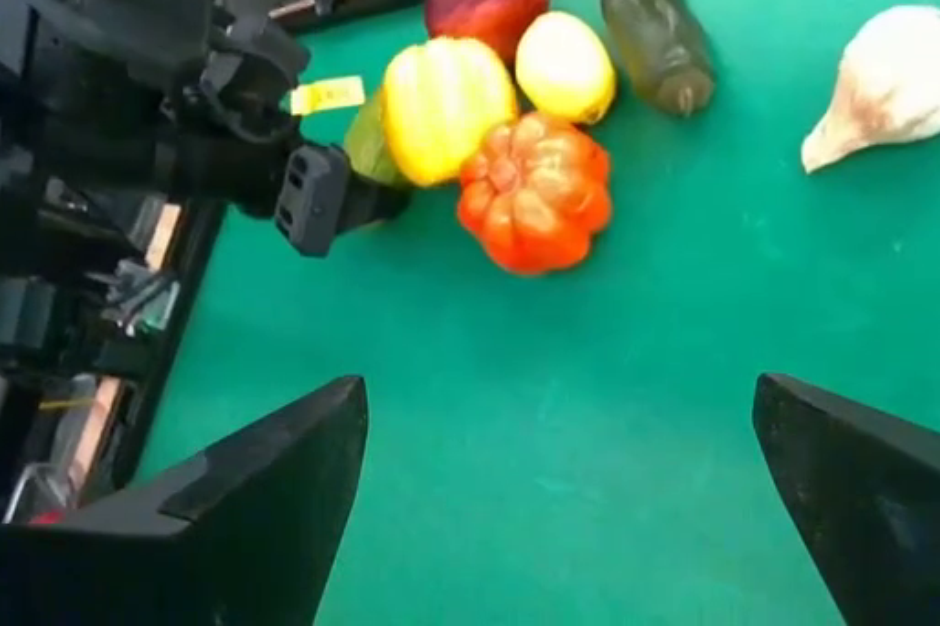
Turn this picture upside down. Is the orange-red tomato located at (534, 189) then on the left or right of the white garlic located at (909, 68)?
Right.
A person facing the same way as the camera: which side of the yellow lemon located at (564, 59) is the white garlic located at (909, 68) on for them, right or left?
Right.
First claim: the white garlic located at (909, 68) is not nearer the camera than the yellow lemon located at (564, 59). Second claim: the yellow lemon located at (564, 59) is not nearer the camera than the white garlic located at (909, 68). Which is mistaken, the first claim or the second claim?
The first claim.
